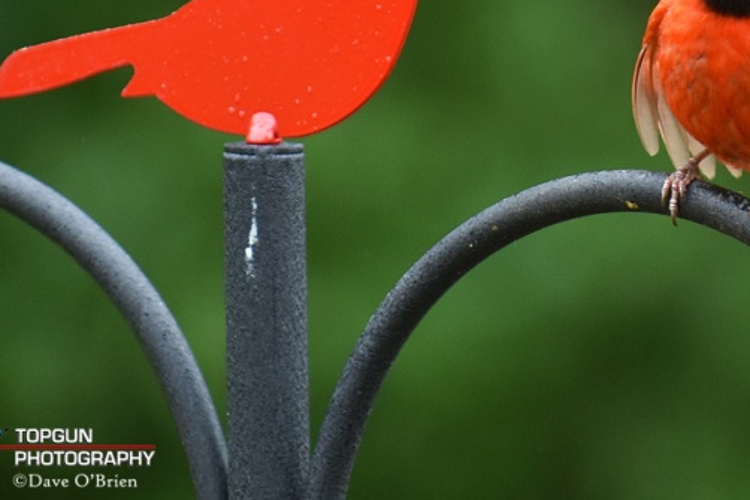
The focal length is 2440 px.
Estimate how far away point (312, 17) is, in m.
0.849
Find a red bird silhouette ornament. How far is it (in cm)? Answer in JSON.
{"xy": [277, 18], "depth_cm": 85.2}
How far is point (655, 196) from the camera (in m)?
0.833
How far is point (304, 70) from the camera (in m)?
0.847
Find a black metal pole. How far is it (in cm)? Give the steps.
Pixel: (265, 320)
Edges: (265, 147), (268, 496)
Apparent span = √((268 − 265)² + (496 − 147)²) = 349 px
Physical span ≈ 12.1 cm
Distance from the camera = focal length × physical span ÷ apparent span = 2440 × 12.1 ÷ 349 = 84.6 cm
